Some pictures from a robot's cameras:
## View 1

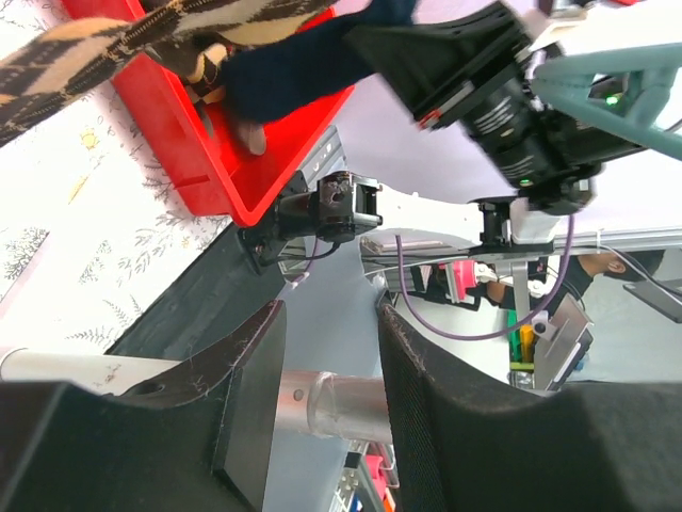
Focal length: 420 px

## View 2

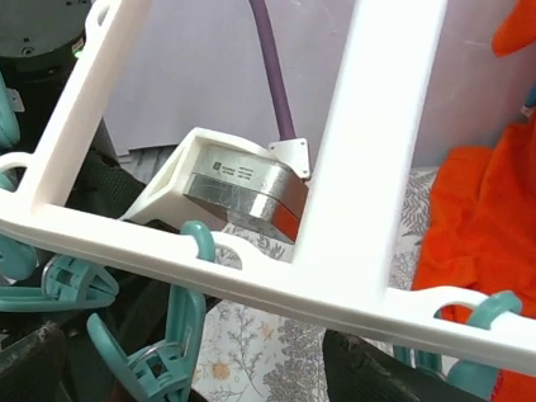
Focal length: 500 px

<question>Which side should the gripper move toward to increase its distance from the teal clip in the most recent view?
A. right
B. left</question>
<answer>A. right</answer>
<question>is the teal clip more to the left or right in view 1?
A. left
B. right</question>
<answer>B. right</answer>
